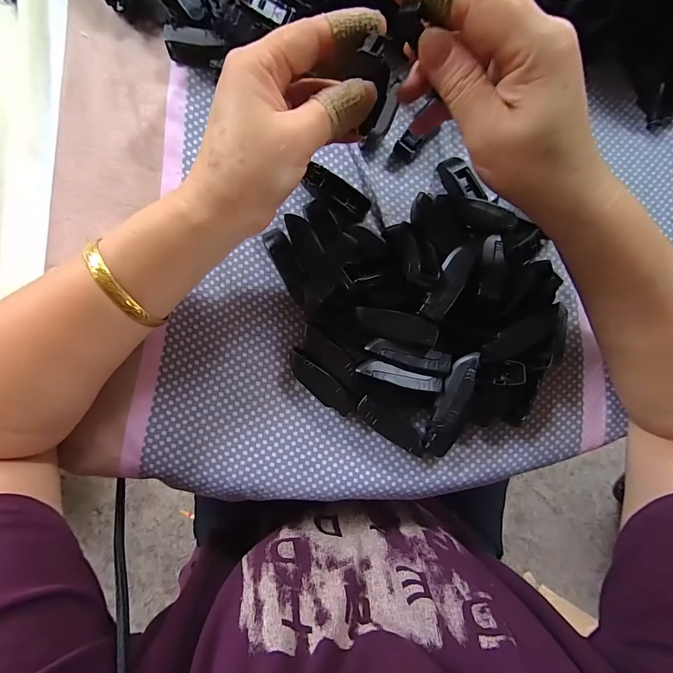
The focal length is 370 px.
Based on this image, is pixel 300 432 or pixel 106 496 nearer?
pixel 300 432

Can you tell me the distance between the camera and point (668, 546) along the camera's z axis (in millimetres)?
197

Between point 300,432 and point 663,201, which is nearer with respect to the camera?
point 300,432

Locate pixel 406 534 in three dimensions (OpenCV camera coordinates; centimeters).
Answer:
(5.5, 15.5, 28.6)

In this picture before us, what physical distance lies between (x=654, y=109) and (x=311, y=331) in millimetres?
322

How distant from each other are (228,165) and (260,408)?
154 millimetres

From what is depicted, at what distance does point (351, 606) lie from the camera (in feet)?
0.745

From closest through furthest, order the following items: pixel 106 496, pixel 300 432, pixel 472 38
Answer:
1. pixel 472 38
2. pixel 300 432
3. pixel 106 496

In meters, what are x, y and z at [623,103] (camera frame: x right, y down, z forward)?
(0.232, -0.189, 0.297)

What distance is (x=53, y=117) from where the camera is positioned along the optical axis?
25.0 centimetres

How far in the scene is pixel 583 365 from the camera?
274mm

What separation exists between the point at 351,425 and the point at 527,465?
0.133 meters

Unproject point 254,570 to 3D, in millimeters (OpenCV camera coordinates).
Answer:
(-53, 151, 236)

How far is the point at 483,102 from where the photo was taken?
16.8 centimetres

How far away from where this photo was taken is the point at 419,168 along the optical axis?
277 mm

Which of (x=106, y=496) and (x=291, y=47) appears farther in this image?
(x=106, y=496)

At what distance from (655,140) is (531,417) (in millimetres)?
249

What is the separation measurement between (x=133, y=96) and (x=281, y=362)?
21.4 centimetres

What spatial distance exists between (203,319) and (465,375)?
0.177 m

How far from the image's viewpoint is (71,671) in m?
0.148

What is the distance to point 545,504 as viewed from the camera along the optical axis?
3.574ft

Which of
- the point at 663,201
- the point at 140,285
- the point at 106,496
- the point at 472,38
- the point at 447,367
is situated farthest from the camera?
the point at 106,496

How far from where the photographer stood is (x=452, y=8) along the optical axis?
0.154 meters
